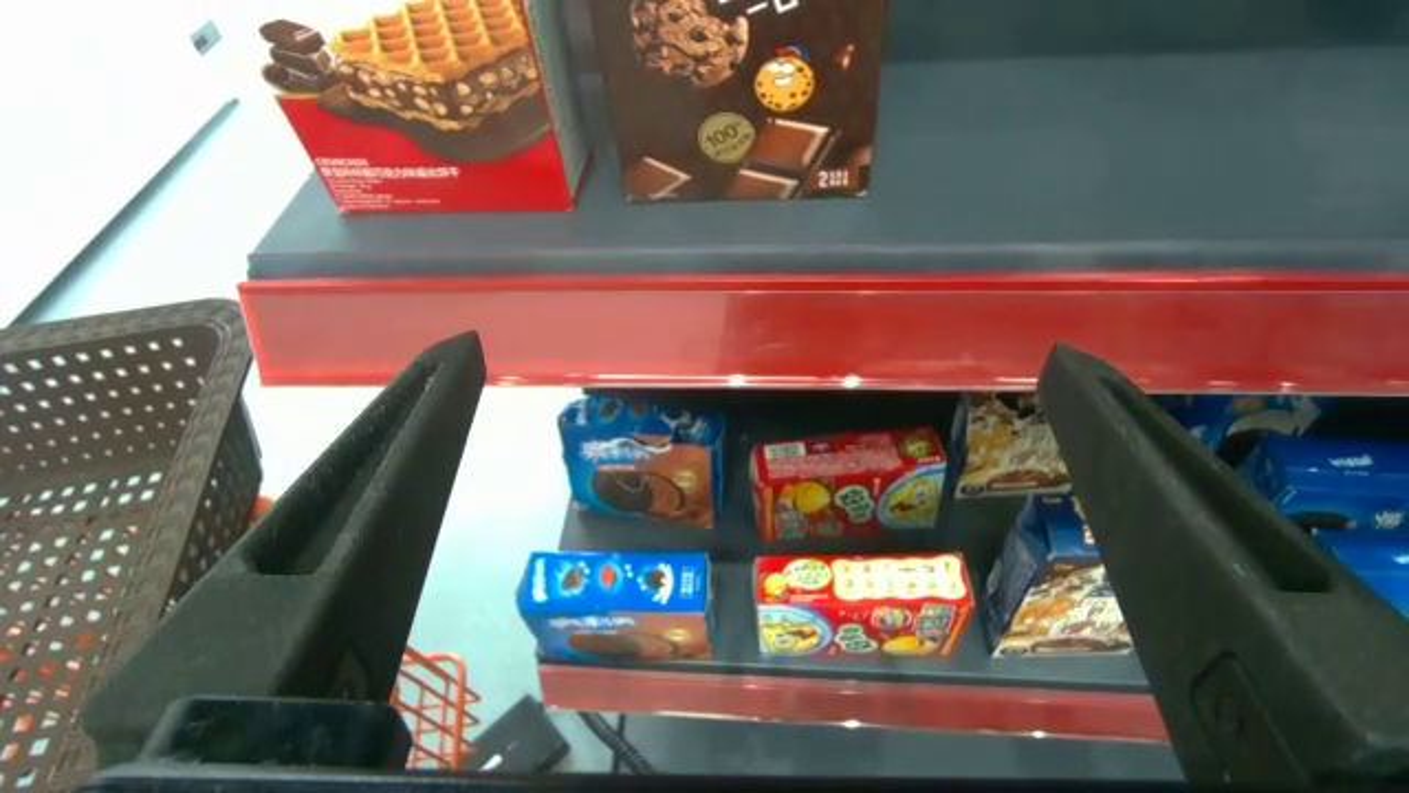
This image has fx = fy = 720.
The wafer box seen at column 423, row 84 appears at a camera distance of 240 millimetres.
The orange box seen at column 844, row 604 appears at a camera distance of 505 millimetres.
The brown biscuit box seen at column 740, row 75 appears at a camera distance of 232 millimetres.
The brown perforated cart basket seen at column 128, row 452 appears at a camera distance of 375 millimetres.
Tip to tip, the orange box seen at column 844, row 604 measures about 150 millimetres.
